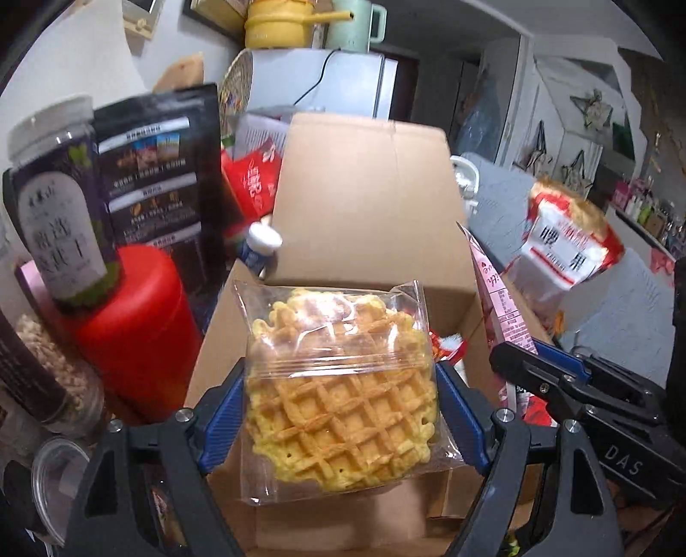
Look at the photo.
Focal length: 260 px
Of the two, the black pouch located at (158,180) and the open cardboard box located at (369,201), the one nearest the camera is the black pouch.
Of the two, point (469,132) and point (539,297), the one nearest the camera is point (539,297).
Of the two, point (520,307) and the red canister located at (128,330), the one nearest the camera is the red canister located at (128,330).
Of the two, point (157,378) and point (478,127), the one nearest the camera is point (157,378).
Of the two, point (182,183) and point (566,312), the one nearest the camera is point (182,183).
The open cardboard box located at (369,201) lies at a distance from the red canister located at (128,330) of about 25.9 centimetres.
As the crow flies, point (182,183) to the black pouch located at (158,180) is 2.3 centimetres.
